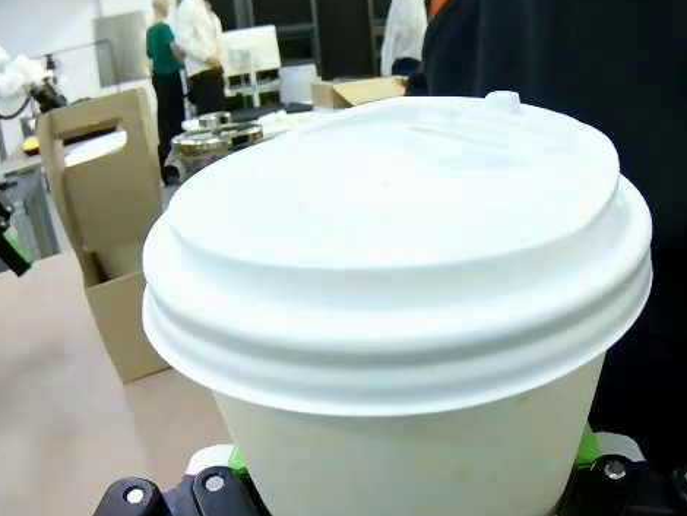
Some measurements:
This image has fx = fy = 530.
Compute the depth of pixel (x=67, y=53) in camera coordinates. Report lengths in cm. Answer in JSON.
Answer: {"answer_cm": 511.9}
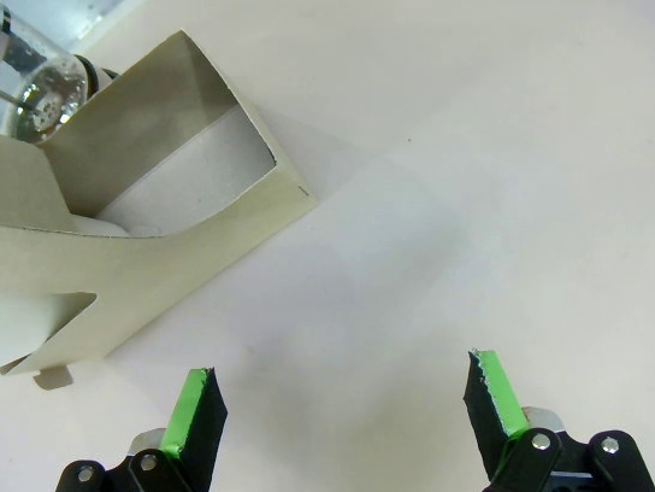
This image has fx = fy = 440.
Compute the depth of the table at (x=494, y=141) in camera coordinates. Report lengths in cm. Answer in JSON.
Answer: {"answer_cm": 23.7}
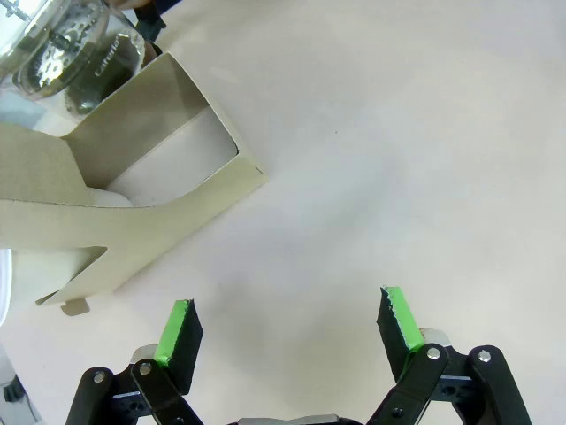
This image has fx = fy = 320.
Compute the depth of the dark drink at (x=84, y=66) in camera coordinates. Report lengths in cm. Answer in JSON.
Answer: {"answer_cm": 17.4}
